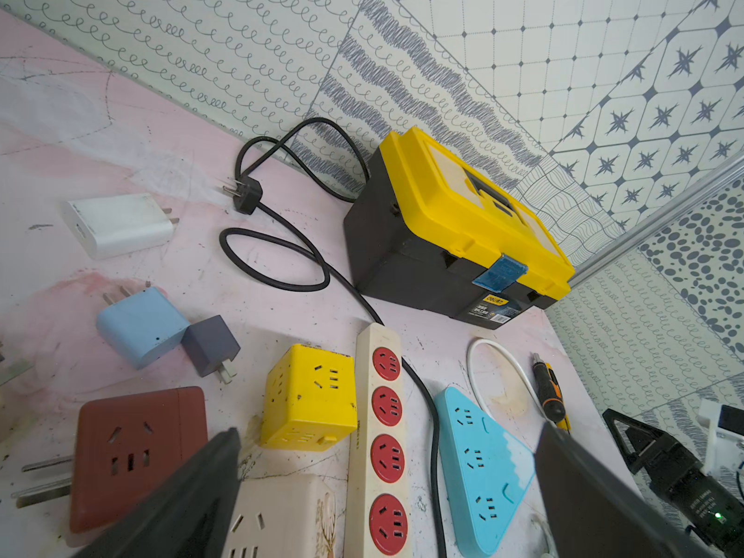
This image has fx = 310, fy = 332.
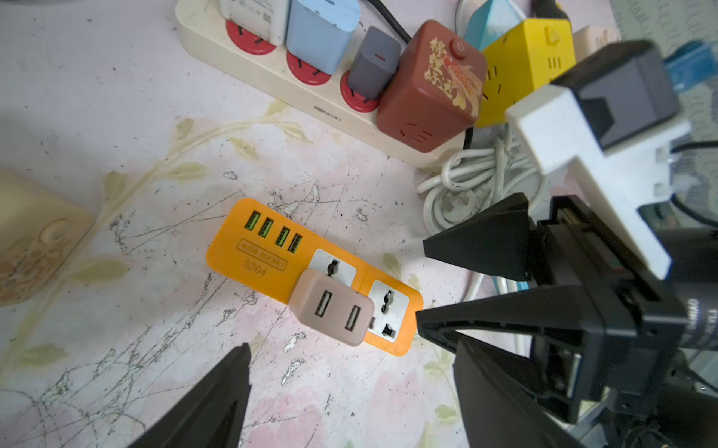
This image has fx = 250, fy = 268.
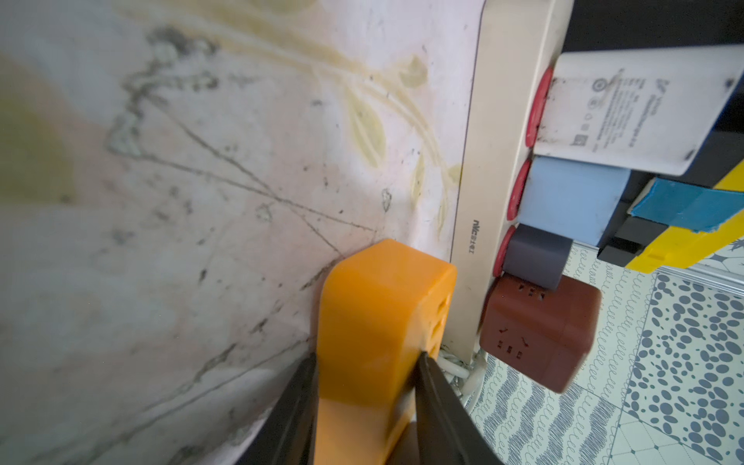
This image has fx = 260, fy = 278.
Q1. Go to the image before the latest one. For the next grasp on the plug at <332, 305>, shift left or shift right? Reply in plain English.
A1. Left, I think.

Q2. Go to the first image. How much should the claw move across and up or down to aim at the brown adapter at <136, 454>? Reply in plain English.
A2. About 132 mm left and 65 mm down.

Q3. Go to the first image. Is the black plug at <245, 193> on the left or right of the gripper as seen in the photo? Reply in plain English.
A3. The answer is left.

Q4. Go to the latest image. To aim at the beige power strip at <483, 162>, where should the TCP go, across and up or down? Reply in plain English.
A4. Go 66 mm right and 52 mm up.

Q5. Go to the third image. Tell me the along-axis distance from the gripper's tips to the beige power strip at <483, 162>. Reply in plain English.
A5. The beige power strip at <483, 162>: 86 mm.

